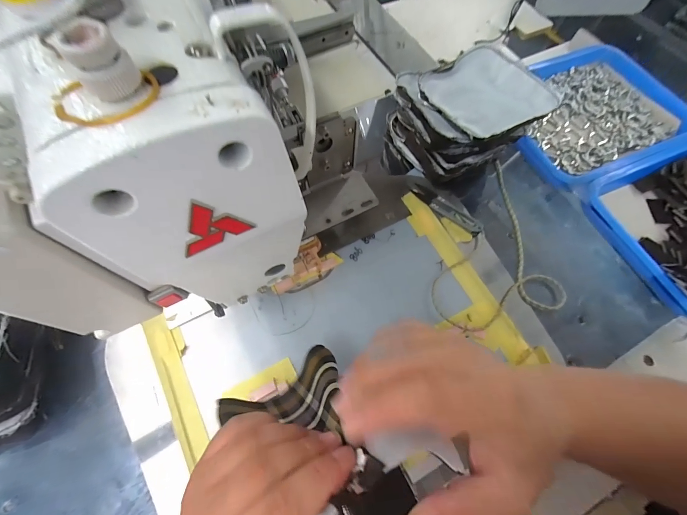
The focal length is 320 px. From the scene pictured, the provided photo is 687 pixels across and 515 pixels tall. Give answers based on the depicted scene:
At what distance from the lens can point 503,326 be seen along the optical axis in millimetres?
348

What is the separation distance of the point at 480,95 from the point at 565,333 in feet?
0.934

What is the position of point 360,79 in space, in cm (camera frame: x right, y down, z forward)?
(2.8, -29.2, 51.9)

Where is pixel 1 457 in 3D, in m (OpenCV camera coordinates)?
(-0.321, 0.188, 0.297)

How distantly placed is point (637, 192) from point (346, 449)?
1.749 ft

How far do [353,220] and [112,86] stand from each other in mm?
305

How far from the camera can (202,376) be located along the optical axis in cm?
32.4

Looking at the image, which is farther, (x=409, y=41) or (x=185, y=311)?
(x=409, y=41)

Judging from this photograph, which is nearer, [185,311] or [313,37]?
[185,311]

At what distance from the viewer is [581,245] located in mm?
396

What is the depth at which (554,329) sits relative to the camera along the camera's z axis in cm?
35.0

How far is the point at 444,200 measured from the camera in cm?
41.0

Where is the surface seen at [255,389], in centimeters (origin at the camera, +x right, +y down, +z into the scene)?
(-8.9, 13.4, 32.0)

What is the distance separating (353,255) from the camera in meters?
0.380

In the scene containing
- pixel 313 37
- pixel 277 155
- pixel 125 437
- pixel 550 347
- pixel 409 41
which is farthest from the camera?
pixel 409 41

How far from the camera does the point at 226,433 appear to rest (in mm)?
193

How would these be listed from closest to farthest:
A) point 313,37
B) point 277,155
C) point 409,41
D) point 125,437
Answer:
point 277,155, point 125,437, point 313,37, point 409,41

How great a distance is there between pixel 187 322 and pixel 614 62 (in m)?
0.775

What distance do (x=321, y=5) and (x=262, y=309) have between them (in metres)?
0.599

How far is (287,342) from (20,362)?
8.90 inches

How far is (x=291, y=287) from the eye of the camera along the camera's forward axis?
362 millimetres

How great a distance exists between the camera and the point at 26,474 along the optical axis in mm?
292
